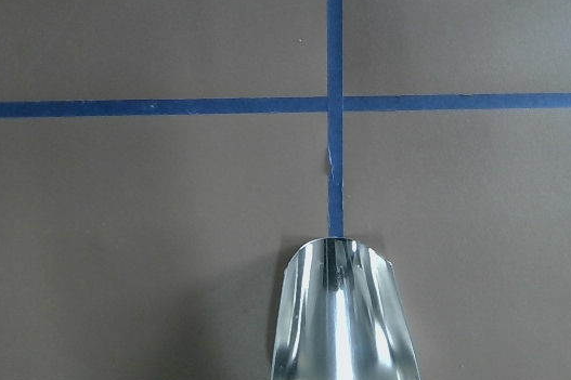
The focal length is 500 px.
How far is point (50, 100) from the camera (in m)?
0.318
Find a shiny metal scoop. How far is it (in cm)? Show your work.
Location: (345, 368)
Edges: (275, 337), (409, 337)
Size in the image = 409 - 275 = 134 px
Real size ~ 8.7 cm
Distance = focal length * real size / size in the image = 500 * 8.7 / 134 = 32.5 cm
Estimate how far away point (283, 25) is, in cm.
32.4
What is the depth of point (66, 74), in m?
0.317
